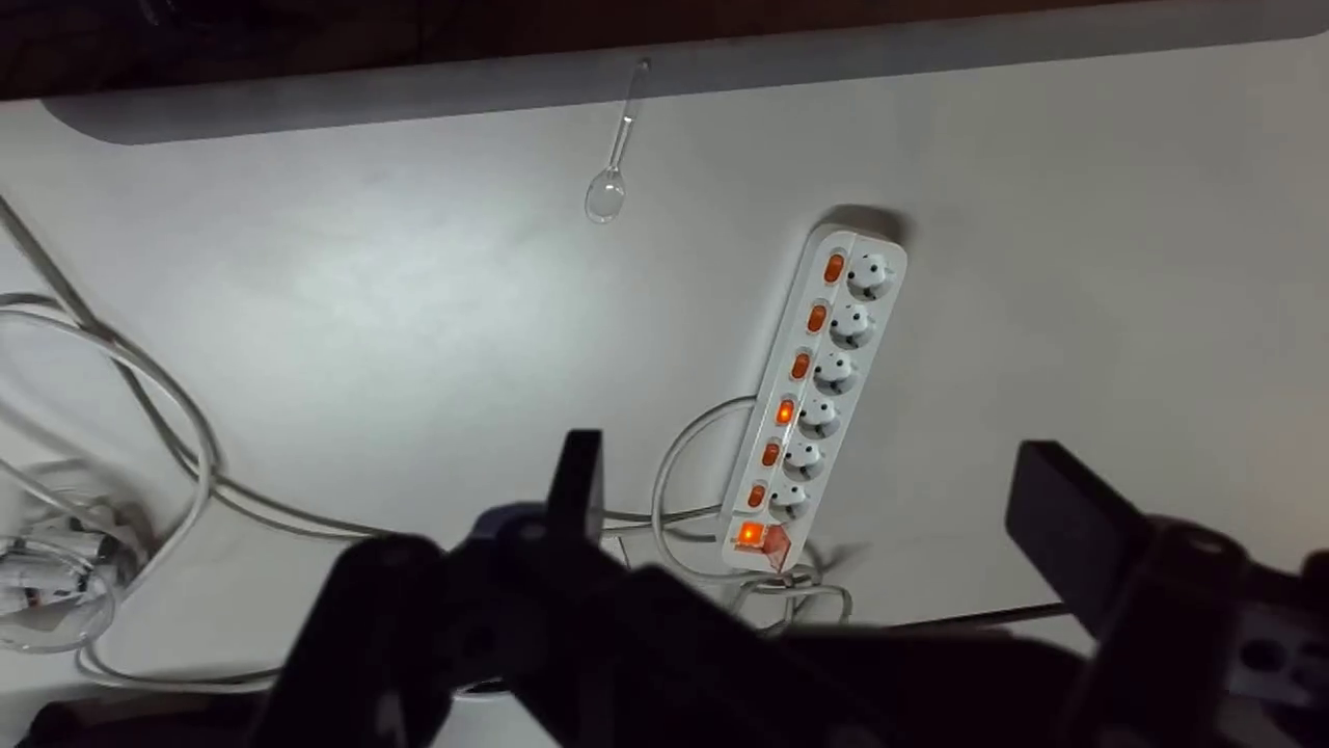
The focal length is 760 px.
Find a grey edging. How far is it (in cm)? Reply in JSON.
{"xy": [415, 94], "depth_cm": 54.4}
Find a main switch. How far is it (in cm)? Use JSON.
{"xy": [751, 535], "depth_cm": 69.1}
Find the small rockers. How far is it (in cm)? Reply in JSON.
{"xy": [816, 318], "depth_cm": 60.7}
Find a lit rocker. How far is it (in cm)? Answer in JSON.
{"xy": [785, 410], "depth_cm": 63.8}
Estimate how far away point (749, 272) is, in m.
0.628
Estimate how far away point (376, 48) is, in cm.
53.5
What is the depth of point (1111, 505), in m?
0.128
